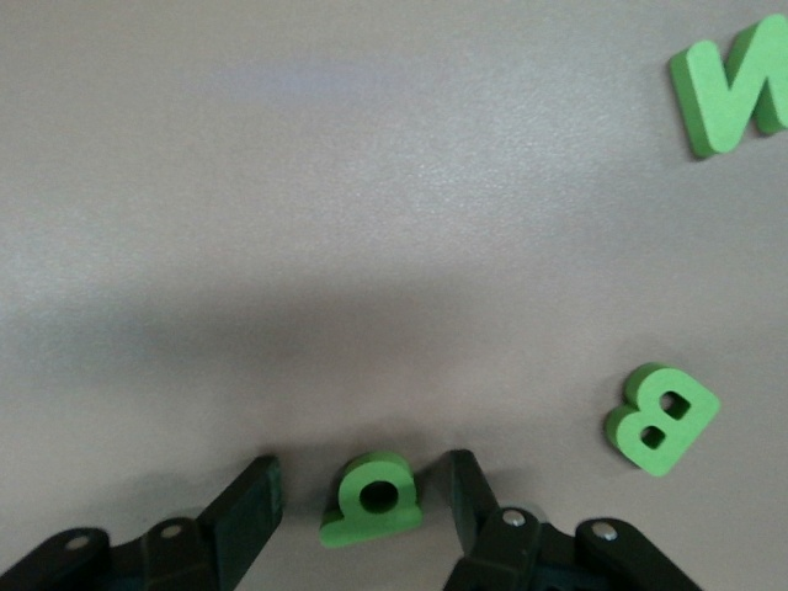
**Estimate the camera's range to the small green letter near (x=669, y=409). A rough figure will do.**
Estimated at 148 millimeters.

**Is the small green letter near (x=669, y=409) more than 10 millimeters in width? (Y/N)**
Y

